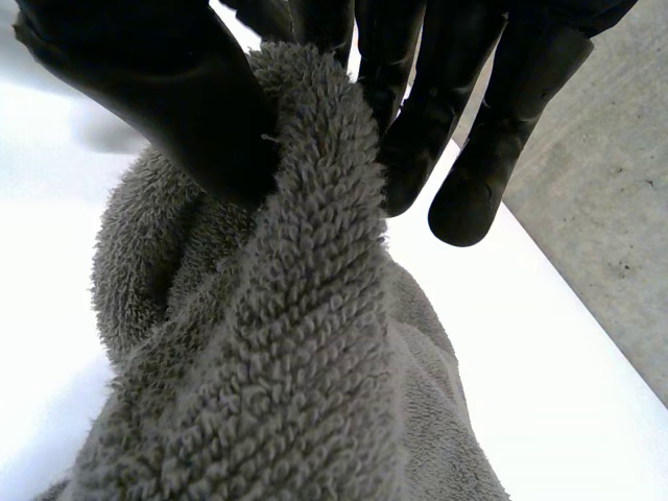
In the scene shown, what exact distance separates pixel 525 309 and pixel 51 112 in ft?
1.766

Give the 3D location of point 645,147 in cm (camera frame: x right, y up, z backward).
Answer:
(42.2, 13.3, -54.5)

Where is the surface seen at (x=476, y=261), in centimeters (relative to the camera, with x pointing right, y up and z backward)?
(18.3, -1.8, -51.4)

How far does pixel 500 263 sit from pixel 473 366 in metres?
0.208

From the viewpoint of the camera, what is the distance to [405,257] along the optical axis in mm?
433

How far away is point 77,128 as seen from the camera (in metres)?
0.345

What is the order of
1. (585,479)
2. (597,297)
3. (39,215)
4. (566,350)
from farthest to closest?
1. (597,297)
2. (566,350)
3. (585,479)
4. (39,215)

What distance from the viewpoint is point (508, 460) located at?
0.331 metres

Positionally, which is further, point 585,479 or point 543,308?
point 543,308

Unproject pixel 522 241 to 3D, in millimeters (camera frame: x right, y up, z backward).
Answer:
(296, 8, -632)

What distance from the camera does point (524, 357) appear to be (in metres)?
0.439

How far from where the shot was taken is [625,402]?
0.498 metres

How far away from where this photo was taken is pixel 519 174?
2.199 feet

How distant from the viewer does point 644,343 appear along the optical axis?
22.25 inches

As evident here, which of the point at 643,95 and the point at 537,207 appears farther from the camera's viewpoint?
the point at 537,207

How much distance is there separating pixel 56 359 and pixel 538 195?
65.8 cm

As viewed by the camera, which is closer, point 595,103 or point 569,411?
point 569,411

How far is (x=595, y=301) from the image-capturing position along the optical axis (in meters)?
0.604

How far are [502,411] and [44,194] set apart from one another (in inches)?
16.33

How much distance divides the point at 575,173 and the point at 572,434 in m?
0.383

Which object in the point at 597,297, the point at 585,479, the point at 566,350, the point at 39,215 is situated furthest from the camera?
the point at 597,297

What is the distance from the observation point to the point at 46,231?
28.6cm

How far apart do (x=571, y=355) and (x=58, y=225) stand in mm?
550
